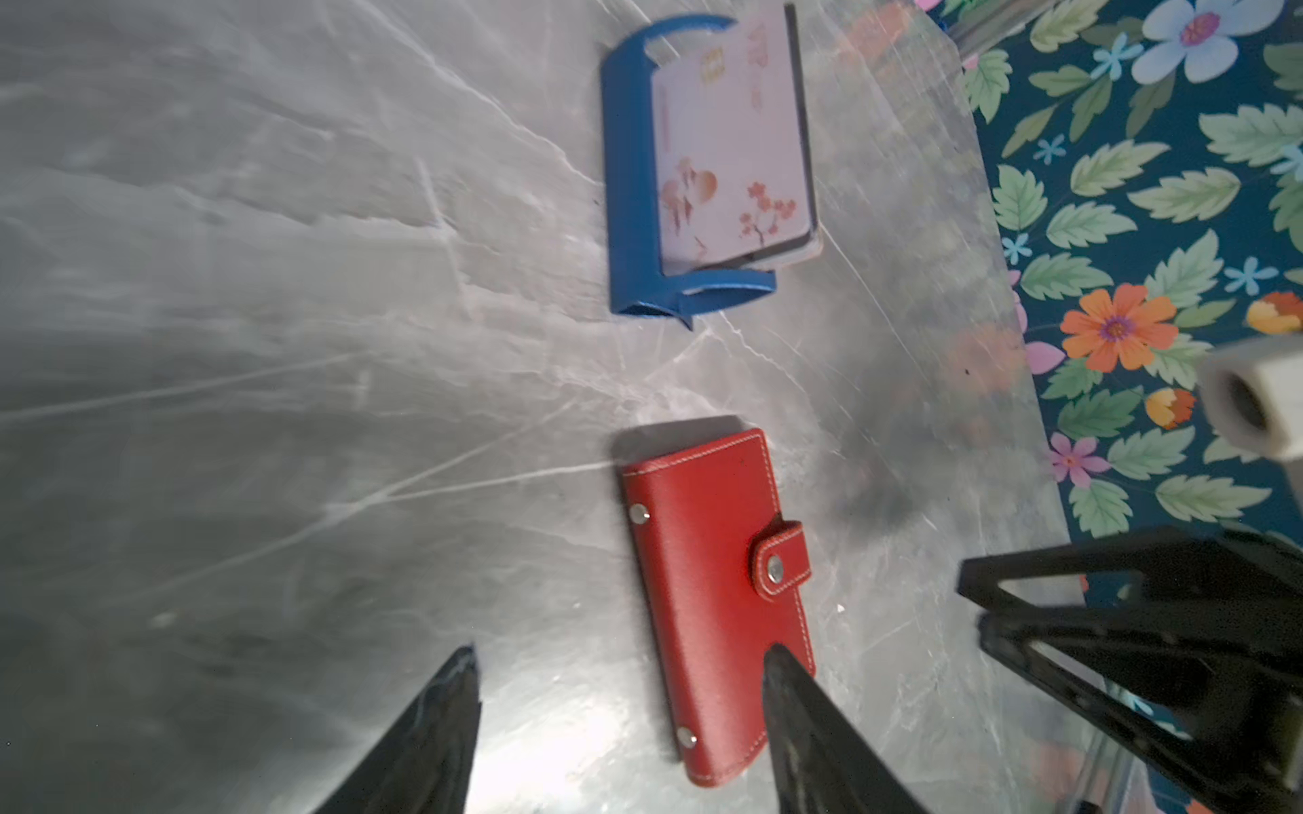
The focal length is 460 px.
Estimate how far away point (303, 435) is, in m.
0.11
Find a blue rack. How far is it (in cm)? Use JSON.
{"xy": [631, 72], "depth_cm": 18.2}
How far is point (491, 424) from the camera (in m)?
0.14
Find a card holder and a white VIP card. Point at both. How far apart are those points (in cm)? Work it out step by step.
Card holder: at (721, 552), depth ≈ 16.6 cm
White VIP card: at (726, 94), depth ≈ 16.8 cm
Gap across the image ≈ 15.8 cm
Depth gap = 16.8 − 16.6 = 0.2 cm
Straight-line distance = √(gap across the image² + depth gap²) = √(15.8² + 0.2²) = 15.8 cm
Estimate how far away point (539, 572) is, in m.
0.14
